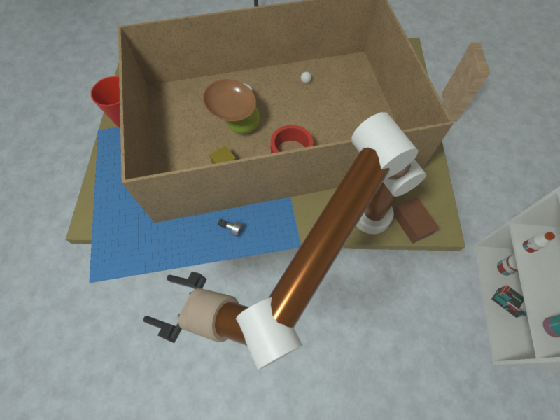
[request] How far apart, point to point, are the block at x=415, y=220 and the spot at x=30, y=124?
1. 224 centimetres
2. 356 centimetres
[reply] 1
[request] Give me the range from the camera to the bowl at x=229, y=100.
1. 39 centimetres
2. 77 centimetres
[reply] 2
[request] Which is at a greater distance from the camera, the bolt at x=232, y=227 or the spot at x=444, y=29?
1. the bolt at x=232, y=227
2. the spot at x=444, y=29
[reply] 2
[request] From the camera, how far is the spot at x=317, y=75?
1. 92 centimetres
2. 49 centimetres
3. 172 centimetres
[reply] 1
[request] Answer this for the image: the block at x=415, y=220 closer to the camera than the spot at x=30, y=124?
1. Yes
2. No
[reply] 1
